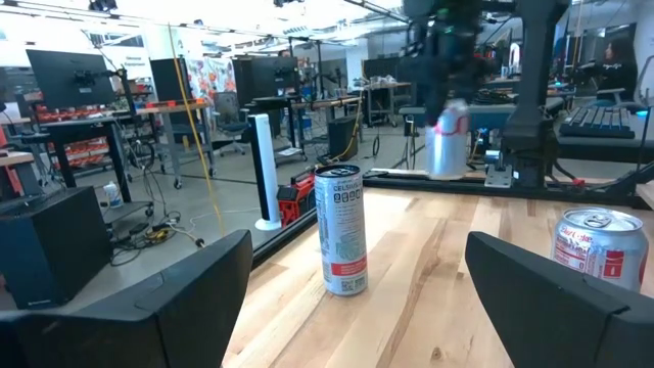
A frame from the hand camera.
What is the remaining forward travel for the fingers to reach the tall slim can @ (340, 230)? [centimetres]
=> 25.2 centimetres.
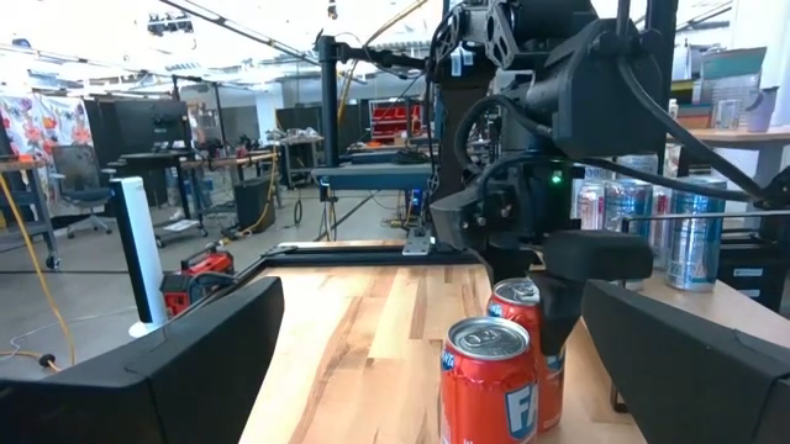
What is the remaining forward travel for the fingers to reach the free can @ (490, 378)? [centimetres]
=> 9.9 centimetres.
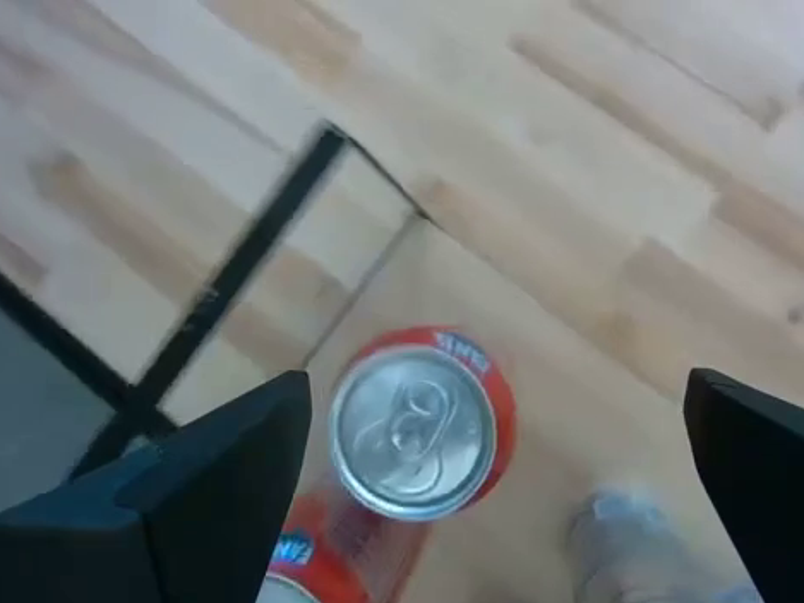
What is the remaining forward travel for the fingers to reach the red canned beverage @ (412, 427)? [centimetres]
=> 5.3 centimetres.
